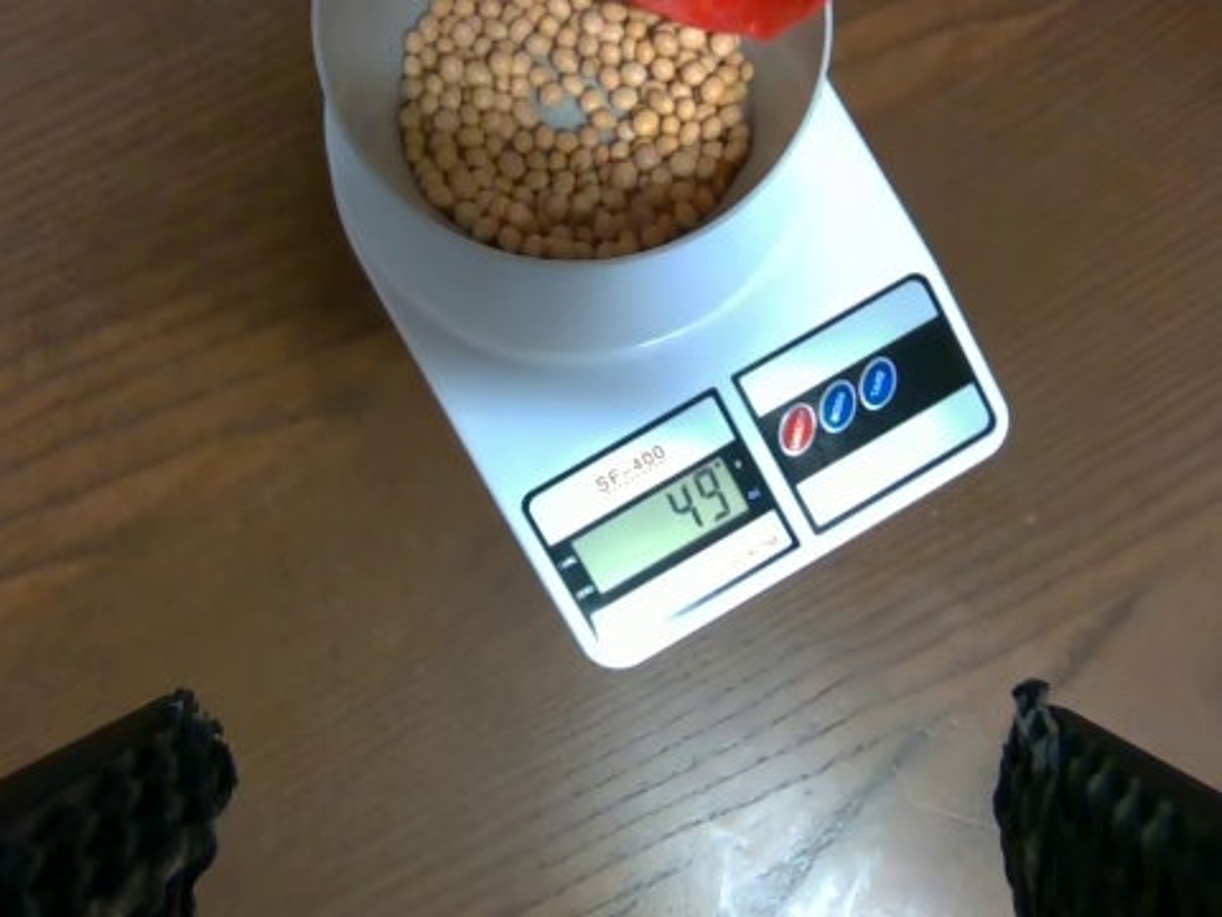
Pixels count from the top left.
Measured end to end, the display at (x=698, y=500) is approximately 5.1 centimetres.
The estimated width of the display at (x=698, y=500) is 1.9 centimetres.
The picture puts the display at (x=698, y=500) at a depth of 25.0 centimetres.
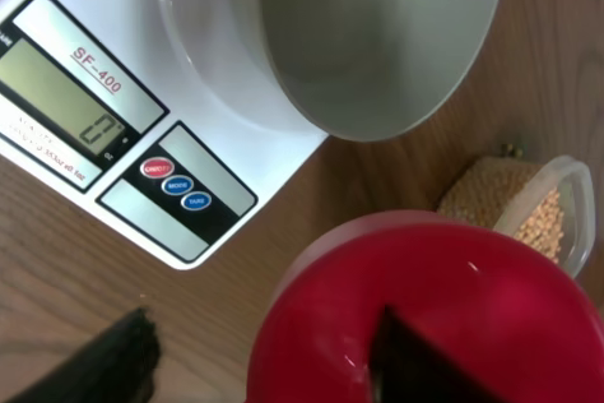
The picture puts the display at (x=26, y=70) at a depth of 15.9 centimetres.
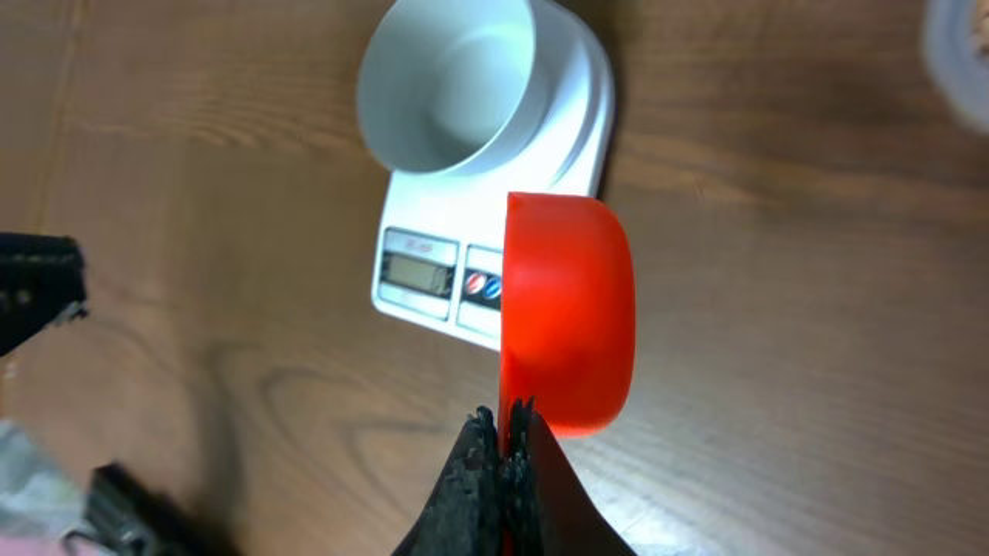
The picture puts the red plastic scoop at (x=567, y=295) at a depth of 10.6 centimetres.
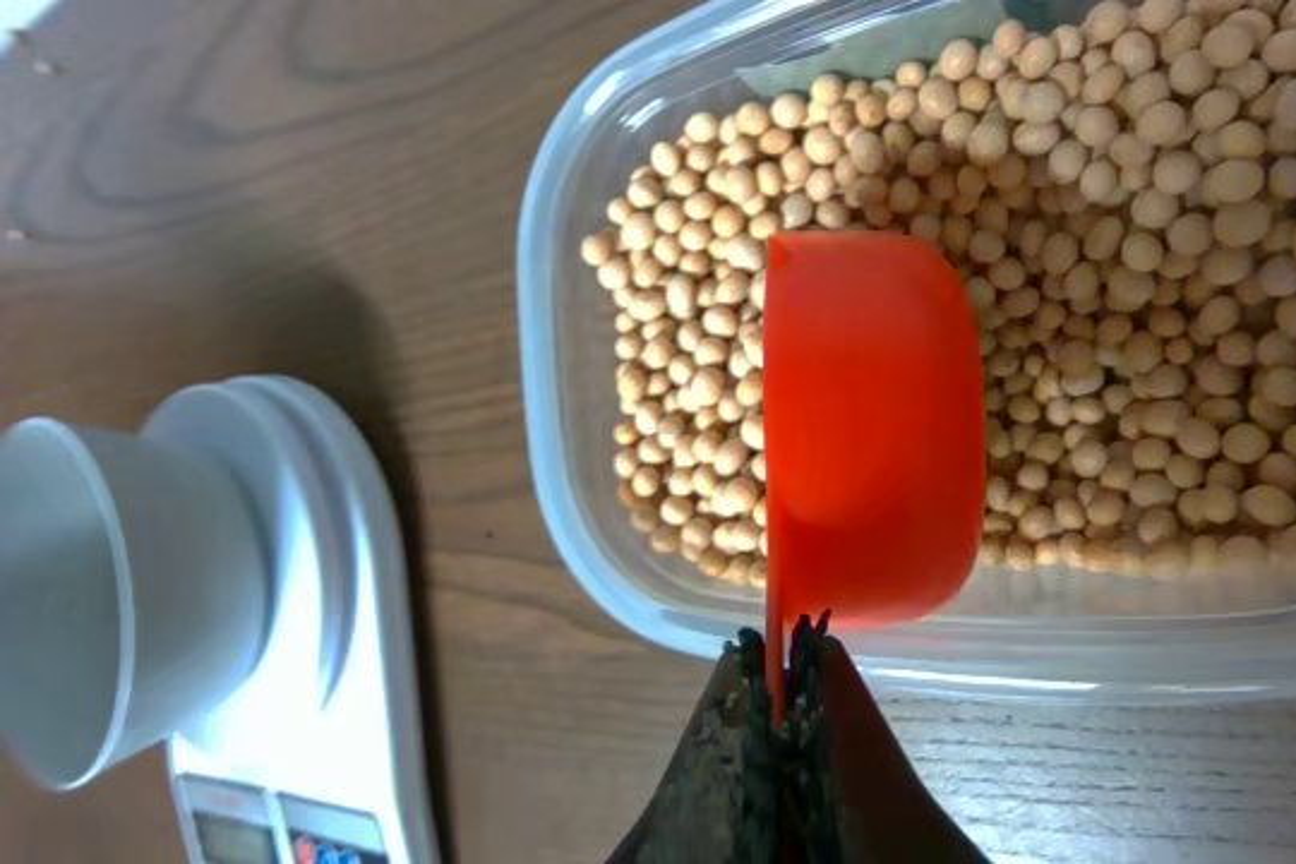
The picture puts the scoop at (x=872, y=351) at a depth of 11.0 centimetres.
